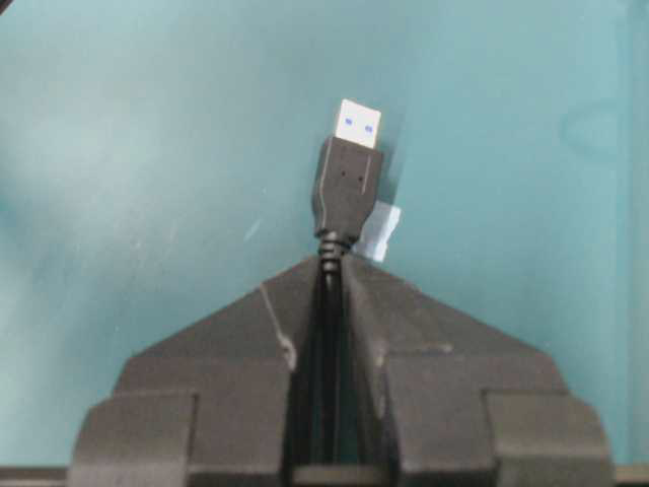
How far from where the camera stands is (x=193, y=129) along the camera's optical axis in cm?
16.5

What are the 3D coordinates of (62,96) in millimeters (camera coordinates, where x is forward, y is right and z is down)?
(164, -64, -39)

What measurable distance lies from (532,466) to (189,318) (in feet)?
0.29

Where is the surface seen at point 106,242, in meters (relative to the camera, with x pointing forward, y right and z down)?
(0.151, -0.049, -0.002)

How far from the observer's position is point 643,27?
194mm

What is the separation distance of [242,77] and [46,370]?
86 mm

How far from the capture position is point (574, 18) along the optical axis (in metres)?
0.19

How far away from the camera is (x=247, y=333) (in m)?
0.10

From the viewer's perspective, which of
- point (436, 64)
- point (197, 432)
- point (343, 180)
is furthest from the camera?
point (436, 64)

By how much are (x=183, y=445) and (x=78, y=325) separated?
76 millimetres

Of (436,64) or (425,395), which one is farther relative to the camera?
(436,64)

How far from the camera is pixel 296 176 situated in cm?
16.3

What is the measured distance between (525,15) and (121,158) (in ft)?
0.40

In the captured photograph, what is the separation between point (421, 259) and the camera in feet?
0.53

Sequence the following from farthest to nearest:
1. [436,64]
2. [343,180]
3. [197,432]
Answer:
[436,64] > [343,180] > [197,432]

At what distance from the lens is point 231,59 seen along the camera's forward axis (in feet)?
0.57

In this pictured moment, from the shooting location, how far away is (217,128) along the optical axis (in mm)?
165

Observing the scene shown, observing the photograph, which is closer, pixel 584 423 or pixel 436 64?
pixel 584 423

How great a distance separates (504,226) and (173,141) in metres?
0.09

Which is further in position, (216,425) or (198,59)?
(198,59)

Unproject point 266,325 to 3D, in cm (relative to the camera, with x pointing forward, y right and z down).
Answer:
(10.9, -0.9, 1.2)

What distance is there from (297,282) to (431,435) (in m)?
0.06

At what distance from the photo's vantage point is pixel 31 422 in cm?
13.5
